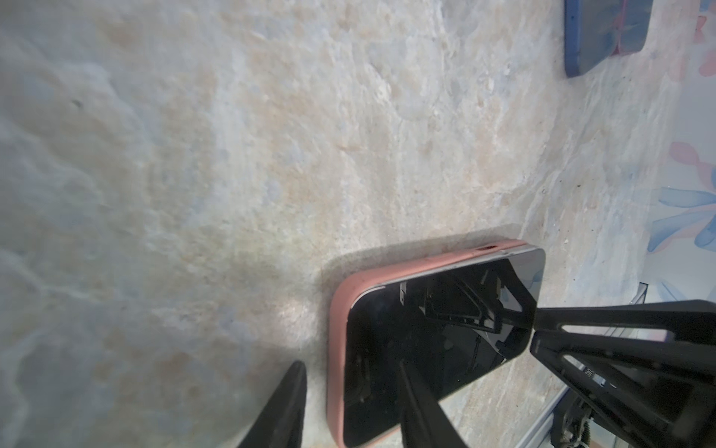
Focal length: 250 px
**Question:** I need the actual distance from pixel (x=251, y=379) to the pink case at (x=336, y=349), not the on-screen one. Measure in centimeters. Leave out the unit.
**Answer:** 3.0

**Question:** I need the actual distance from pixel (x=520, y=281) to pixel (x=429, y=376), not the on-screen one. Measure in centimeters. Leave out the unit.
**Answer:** 7.8

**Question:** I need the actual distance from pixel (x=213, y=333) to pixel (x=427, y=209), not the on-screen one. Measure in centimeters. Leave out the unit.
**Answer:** 9.8

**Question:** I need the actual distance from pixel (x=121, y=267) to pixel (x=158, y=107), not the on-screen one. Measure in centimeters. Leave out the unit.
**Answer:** 3.9

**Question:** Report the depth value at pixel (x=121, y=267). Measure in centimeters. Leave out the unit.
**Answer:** 6.4

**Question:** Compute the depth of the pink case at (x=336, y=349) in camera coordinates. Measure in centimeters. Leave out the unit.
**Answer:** 9.4

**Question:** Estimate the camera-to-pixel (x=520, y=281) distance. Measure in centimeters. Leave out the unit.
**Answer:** 14.9

